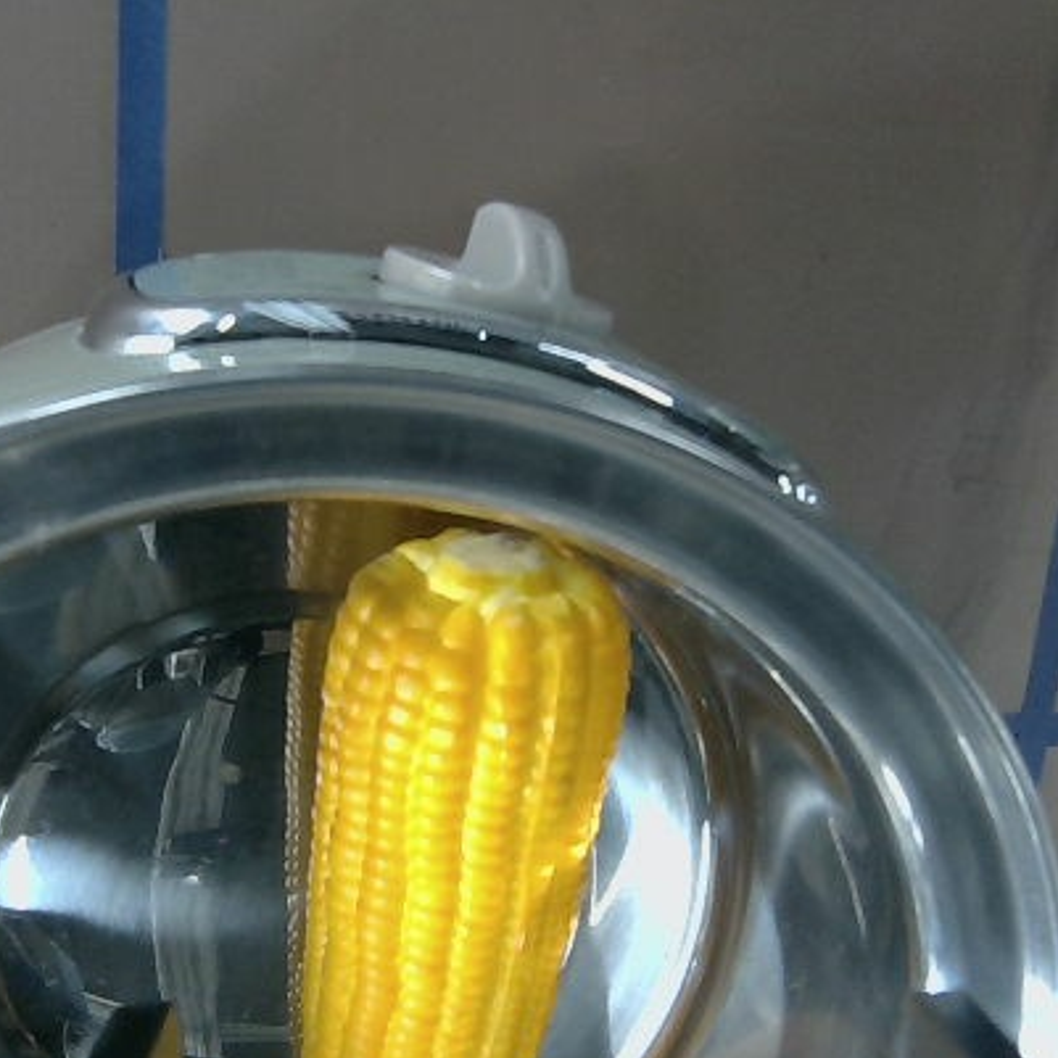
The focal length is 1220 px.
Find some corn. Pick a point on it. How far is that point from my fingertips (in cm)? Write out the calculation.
Where the fingertips would meet: at (531, 1027), depth ≈ 16.0 cm
Corn: at (478, 645), depth ≈ 18.5 cm
Forward = object depth - fingertip depth = 18.5 - 16.0 = 2.5 cm
Right of the fingertips ≈ -0.6 cm
Down from the fingertips ≈ -4.9 cm
Distance = √(forward² + right² + down²) = √(2.5² + (-0.6)² + (-4.9)²) = 5.5 cm
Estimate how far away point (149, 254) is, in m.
0.267
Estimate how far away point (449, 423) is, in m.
0.152
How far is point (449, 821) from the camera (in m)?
0.196
